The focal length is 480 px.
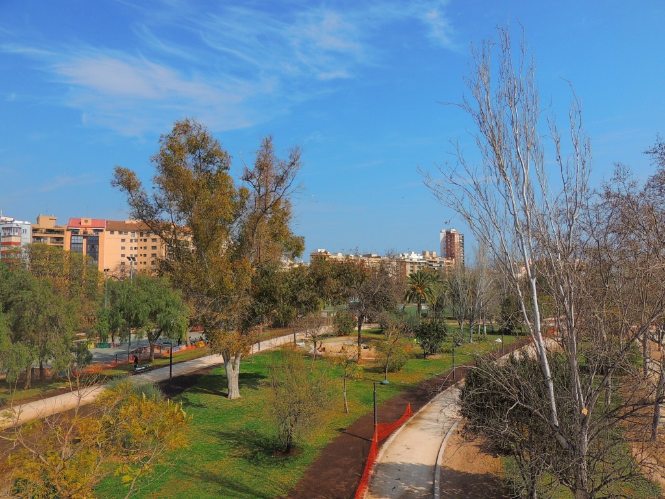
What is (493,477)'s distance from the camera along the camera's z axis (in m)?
13.1

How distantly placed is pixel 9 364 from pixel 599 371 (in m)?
22.7

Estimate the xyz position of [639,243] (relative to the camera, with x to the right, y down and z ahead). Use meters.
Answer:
(5.61, -0.11, 8.71)

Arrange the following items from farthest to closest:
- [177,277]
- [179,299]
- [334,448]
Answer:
[179,299] > [177,277] > [334,448]

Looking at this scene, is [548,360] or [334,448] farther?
[334,448]

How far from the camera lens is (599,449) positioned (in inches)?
256

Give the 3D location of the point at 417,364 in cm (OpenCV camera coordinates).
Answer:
(540, 730, 3034)

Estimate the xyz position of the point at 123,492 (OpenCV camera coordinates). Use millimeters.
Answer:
(-5334, 6194, 12133)

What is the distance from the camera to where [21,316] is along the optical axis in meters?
23.1

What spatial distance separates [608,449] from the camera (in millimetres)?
6066

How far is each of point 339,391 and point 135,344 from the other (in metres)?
28.5

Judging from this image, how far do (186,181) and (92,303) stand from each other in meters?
22.5

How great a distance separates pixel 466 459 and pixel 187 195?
14.7 metres

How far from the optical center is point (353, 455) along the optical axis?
1471cm

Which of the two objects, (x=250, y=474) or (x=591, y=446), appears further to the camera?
(x=250, y=474)

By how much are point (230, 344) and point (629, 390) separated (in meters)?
15.4

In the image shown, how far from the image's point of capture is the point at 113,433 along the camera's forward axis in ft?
30.6

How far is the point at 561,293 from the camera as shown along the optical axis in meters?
6.25

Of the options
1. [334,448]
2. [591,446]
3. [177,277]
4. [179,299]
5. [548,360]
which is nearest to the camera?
[591,446]

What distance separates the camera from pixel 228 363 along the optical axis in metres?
22.0

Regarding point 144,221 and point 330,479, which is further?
point 144,221

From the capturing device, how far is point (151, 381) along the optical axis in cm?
2462

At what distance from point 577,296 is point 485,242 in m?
1.36
